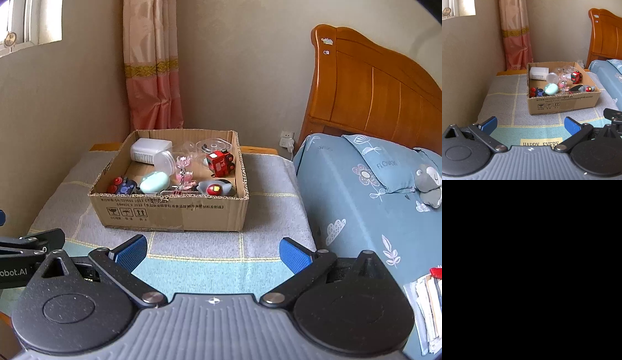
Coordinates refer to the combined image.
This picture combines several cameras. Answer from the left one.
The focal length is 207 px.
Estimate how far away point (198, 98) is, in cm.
108.4
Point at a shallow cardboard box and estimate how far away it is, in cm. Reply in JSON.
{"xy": [171, 212], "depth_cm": 30.6}
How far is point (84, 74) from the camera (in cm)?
50.0
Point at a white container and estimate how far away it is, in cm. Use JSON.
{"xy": [149, 151], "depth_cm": 43.3}
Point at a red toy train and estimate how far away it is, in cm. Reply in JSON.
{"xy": [221, 162], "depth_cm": 40.7}
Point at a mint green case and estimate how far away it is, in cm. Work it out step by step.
Location: (154, 182)
Edge pixels: (141, 191), (168, 176)
Size in pixels = √((168 - 141)² + (191 - 176)²) = 31 px
Actual size ≈ 5.8 cm
Distance = focal length · actual size / size in pixels = 207 · 5.8 / 31 = 38.7 cm
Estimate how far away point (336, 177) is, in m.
0.69
